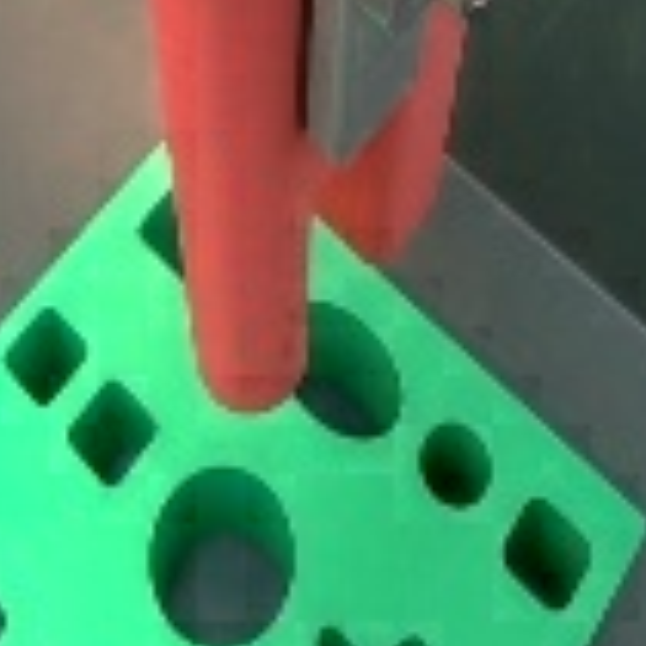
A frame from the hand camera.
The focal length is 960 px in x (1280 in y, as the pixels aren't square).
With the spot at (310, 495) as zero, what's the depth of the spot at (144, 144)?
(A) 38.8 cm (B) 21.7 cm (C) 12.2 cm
(C)

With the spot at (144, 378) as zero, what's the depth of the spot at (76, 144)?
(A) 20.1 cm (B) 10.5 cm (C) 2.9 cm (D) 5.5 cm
(B)

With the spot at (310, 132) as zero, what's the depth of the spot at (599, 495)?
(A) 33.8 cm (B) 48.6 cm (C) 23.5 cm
(C)

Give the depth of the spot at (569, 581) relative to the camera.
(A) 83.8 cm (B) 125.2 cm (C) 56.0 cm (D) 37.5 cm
(D)

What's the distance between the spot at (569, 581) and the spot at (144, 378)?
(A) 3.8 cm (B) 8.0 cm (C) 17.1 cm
(C)

